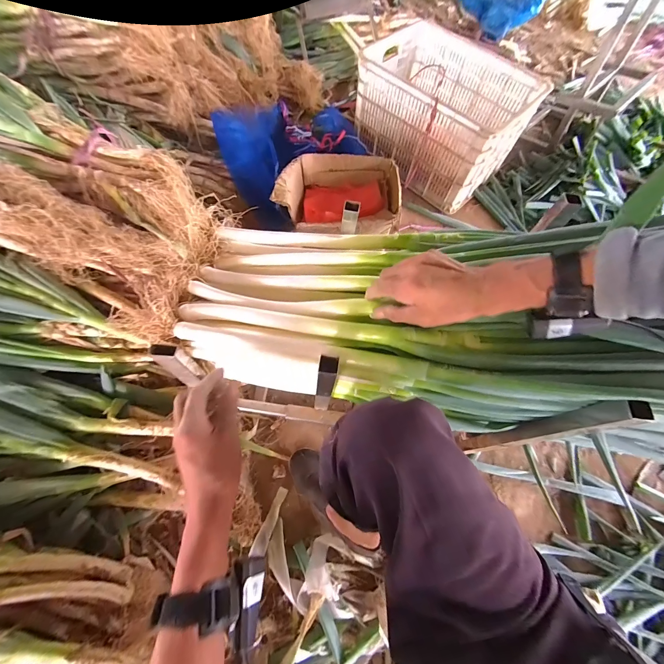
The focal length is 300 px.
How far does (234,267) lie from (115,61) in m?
0.918

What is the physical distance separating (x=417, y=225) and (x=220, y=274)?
0.882 meters

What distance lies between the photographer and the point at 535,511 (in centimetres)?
77.2

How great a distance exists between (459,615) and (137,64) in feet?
4.794

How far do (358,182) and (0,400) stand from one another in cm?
117.4

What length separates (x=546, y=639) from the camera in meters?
0.297

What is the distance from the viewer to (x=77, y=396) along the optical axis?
717 mm

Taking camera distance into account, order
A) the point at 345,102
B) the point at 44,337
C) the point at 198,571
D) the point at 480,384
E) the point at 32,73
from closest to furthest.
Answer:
the point at 198,571, the point at 480,384, the point at 44,337, the point at 32,73, the point at 345,102

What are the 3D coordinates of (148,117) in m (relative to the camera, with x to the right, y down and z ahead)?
(-0.642, -0.748, 1.036)

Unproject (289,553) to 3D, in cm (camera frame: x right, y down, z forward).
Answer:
(-9.6, 50.5, 67.5)

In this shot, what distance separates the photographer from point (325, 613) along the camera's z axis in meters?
0.607

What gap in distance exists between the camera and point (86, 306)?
0.669 metres

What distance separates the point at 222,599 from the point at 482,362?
365mm

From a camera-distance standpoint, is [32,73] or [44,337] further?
[32,73]

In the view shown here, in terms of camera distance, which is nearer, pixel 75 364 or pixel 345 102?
pixel 75 364

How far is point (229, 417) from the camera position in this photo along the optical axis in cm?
34.8

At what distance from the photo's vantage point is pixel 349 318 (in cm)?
42.7

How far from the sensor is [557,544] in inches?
28.74

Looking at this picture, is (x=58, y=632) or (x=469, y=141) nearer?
(x=58, y=632)

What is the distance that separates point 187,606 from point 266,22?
1.777 m

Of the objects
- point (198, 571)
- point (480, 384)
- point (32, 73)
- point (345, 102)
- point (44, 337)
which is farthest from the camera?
point (345, 102)

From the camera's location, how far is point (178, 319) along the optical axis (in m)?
0.472

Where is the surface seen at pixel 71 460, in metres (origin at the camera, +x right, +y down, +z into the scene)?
(-0.583, 0.288, 0.662)
